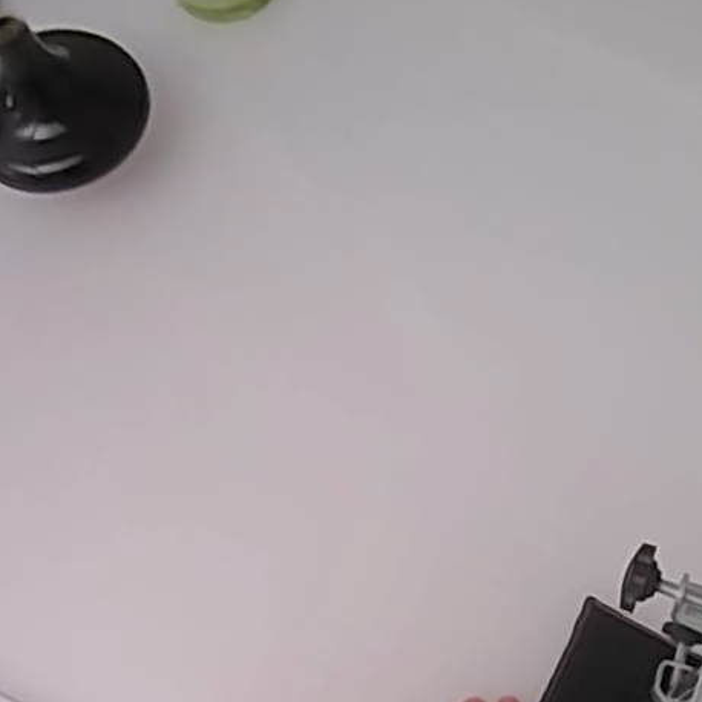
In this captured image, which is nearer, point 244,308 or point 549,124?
point 244,308

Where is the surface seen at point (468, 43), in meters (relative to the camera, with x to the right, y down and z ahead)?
(0.116, -0.297, 0.994)

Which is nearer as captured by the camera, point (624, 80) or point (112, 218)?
point (112, 218)

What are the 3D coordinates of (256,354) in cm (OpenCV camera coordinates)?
(-8.0, 0.5, 87.2)

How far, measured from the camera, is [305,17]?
952mm

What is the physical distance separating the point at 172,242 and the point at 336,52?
24.8cm

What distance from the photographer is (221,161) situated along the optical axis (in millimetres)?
879

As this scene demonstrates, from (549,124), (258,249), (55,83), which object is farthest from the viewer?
(549,124)

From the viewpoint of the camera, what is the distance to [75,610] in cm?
77.2

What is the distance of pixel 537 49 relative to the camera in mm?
993

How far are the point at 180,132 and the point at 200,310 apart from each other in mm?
147

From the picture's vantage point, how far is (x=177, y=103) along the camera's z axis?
34.28 inches

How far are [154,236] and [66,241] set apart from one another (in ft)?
0.22

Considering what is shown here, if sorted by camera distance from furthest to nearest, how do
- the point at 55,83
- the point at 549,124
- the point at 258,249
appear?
the point at 549,124
the point at 258,249
the point at 55,83

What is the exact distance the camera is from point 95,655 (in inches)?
30.60

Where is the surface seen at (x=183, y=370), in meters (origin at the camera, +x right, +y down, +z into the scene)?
(-0.138, 0.017, 0.845)

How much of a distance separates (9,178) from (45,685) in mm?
403

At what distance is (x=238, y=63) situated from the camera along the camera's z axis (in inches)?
35.88

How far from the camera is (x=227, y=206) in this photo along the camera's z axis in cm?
87.7

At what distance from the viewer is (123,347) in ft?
2.72

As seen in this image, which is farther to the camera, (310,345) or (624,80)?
(624,80)

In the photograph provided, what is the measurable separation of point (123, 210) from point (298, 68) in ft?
0.71

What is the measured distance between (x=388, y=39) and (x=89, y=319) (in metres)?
0.39
